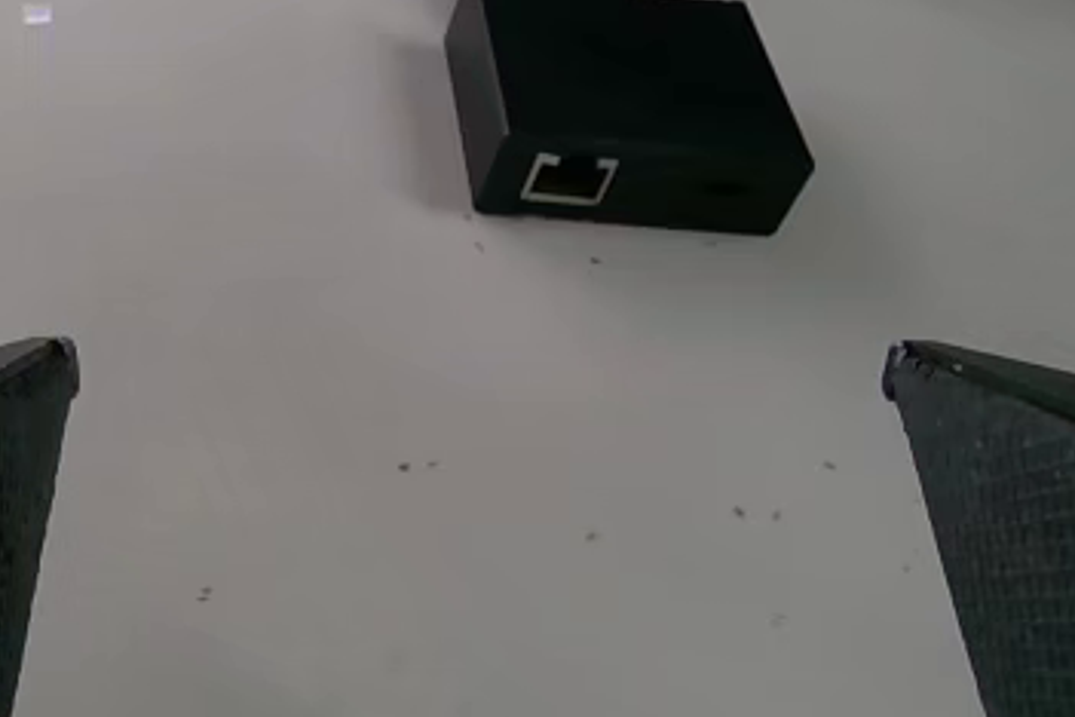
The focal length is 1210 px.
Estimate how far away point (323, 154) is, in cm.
17.8
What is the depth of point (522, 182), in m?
0.176
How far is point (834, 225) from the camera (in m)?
0.190
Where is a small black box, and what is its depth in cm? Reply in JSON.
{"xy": [607, 102], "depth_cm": 18.0}
